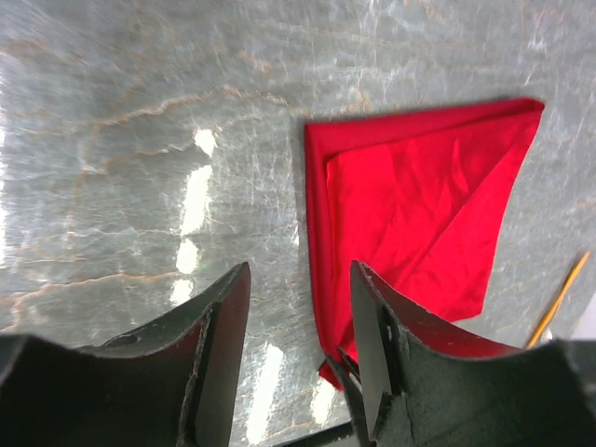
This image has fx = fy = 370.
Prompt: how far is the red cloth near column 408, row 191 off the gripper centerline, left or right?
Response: Right 8.7 cm

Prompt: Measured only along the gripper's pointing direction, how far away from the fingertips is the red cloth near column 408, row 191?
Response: Roughly 12.7 cm

